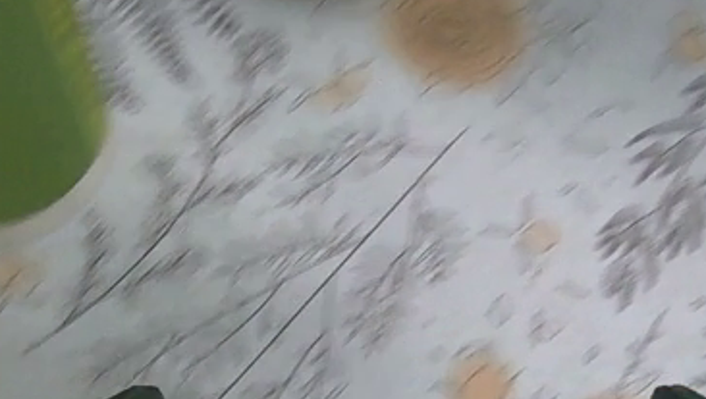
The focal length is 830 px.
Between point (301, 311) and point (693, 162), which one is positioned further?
point (693, 162)

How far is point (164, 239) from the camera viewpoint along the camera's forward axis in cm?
23.8

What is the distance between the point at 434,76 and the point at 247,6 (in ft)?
0.21

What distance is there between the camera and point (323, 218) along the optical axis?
240 millimetres

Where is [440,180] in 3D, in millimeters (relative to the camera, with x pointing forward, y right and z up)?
(246, 26, 5)

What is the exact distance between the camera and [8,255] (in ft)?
0.77

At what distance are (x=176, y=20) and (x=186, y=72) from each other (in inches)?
0.81

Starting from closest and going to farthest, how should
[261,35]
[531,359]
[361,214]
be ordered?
[531,359] → [361,214] → [261,35]

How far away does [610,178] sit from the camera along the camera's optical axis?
246 mm

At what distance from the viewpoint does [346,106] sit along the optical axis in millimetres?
259

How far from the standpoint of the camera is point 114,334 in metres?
0.22

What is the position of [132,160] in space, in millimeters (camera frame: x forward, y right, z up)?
(250, -64, 11)

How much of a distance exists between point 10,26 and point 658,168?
0.18 meters

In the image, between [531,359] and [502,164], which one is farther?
[502,164]

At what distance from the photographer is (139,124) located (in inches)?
10.09

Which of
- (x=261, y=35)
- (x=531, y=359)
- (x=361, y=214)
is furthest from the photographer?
(x=261, y=35)

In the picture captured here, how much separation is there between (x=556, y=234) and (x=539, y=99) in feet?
0.15

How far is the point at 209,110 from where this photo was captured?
0.26m

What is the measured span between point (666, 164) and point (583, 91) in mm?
35

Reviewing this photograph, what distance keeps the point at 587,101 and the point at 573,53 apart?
0.061 feet

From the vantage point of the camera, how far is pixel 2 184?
207 mm

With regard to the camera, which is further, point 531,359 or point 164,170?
point 164,170

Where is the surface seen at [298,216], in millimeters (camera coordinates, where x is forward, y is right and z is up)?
(241, -15, -5)
